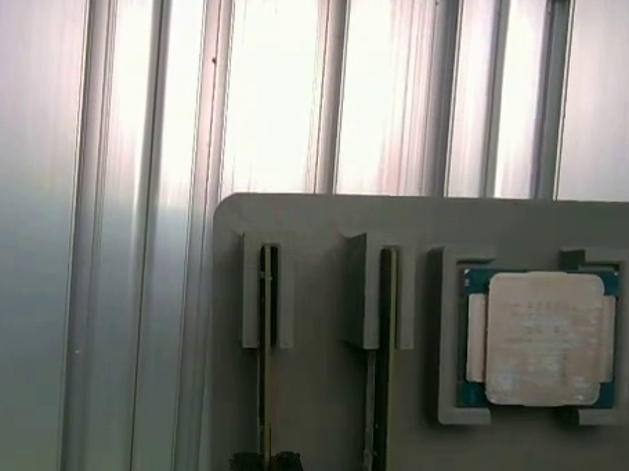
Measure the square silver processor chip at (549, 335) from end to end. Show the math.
Actual span ≈ 4.4 cm
Edge pixels: (547, 407), (551, 271)
Apparent span = √((551 − 547)² + (407 − 271)²) = 136 px
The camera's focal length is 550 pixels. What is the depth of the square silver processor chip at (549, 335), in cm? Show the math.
Distance from the camera = focal length × actual span / apparent span = 550 × 4.4 / 136 = 17.8 cm
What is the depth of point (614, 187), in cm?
19.3
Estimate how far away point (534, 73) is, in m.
0.192
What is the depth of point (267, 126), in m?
0.189
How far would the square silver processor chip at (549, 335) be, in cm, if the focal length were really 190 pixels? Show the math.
Distance from the camera = focal length × actual span / apparent span = 190 × 4.4 / 136 = 6.1 cm
